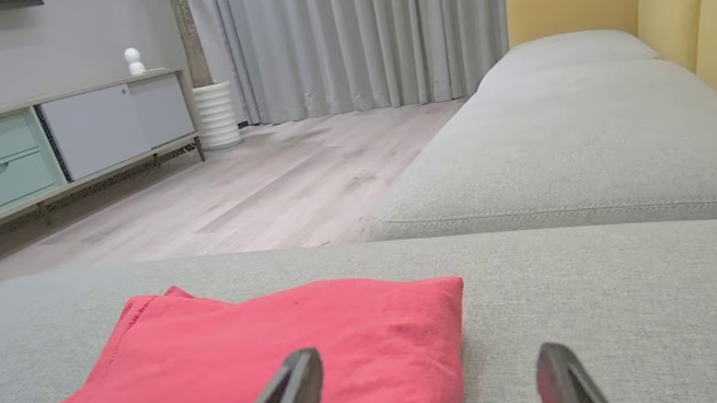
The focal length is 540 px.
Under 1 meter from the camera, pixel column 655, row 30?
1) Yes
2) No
2
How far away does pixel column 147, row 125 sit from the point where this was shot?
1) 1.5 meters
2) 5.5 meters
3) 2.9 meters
3
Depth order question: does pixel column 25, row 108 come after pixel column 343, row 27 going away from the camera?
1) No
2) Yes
1
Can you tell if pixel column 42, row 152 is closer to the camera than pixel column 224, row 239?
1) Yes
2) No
2
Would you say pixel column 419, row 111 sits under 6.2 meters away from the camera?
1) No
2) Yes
2
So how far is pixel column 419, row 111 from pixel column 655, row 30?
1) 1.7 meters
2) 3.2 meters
1
